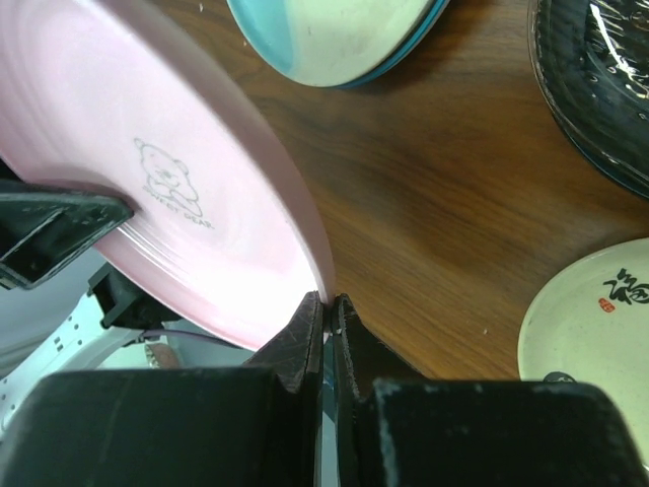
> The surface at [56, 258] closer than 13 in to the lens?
yes
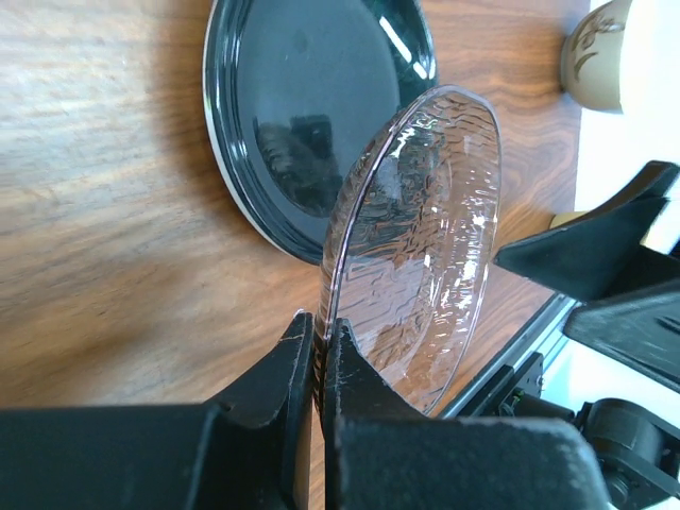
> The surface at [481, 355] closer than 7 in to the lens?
no
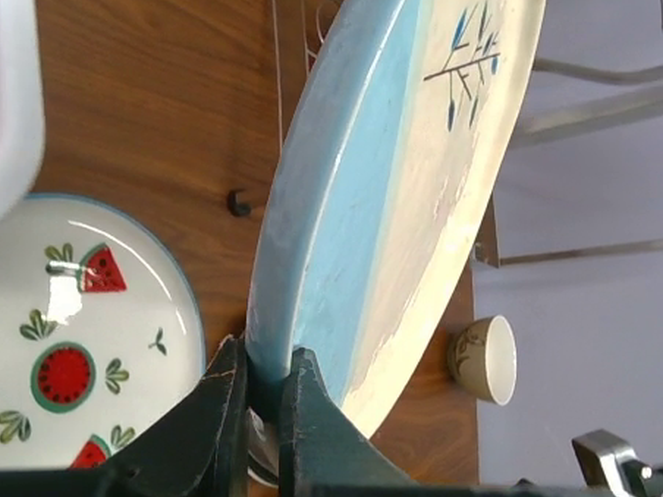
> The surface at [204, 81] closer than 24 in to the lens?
yes
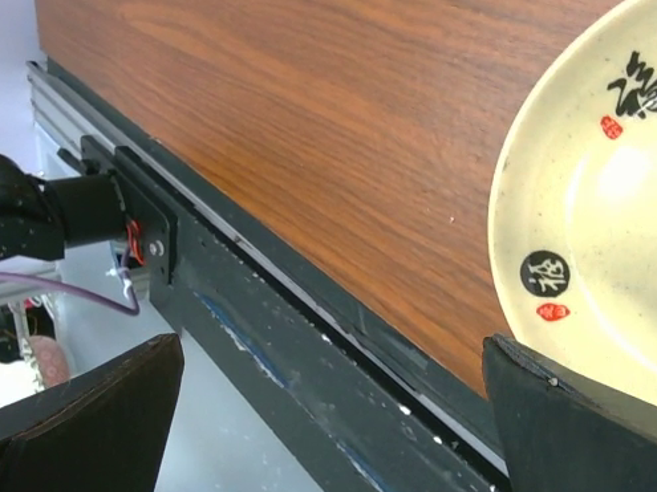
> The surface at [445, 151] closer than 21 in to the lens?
yes
